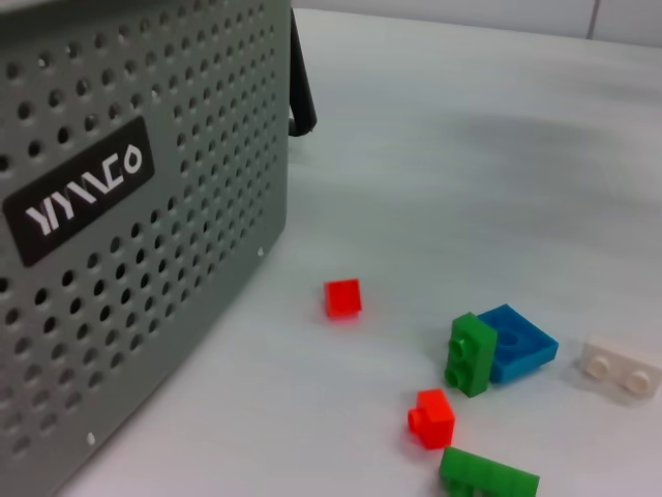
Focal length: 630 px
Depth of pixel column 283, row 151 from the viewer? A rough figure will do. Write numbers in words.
three hundred twenty millimetres
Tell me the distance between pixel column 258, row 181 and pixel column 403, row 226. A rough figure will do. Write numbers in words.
one hundred fifteen millimetres
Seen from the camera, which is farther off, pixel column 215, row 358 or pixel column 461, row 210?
pixel column 461, row 210
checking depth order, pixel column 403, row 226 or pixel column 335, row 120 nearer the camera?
pixel column 403, row 226
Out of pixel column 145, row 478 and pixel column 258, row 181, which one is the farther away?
pixel column 258, row 181
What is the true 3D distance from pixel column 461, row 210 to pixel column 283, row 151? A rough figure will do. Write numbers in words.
one hundred thirty-one millimetres
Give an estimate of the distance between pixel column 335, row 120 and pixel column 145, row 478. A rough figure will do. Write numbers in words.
three hundred fifty-seven millimetres
